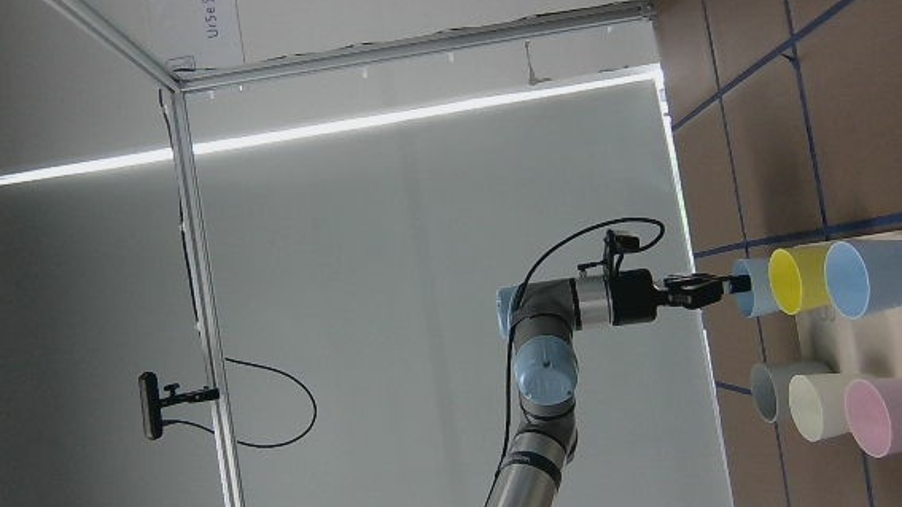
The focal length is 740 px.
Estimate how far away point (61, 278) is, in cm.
258.3
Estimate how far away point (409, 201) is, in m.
2.541
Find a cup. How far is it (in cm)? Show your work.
Position in the image: (888, 409)
Opposite edges: (886, 378), (888, 456)
Apparent size = sqrt((888 - 886)^2 + (456 - 378)^2) = 78 px
Physical size ≈ 7.4 cm
Distance from the camera = focal length * physical size / apparent size = 740 * 7.4 / 78 = 70.2 cm
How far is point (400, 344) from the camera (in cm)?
252.7
